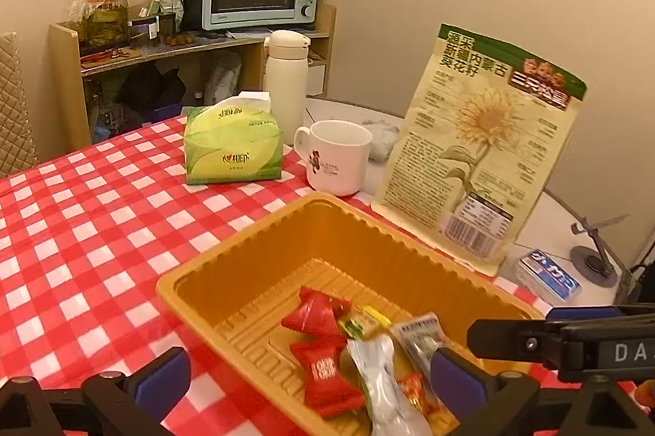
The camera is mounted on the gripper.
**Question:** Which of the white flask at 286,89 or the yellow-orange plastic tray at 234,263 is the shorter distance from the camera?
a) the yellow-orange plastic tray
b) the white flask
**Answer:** a

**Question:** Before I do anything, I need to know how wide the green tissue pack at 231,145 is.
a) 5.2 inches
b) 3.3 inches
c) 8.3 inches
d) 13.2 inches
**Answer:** a

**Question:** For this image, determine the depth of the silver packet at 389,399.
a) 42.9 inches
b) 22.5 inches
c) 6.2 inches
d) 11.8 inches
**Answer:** d

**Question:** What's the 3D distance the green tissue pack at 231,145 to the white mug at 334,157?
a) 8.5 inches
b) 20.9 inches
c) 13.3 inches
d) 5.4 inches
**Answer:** d

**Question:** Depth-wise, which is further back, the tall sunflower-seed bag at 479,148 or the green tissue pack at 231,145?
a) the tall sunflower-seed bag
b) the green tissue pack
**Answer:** b

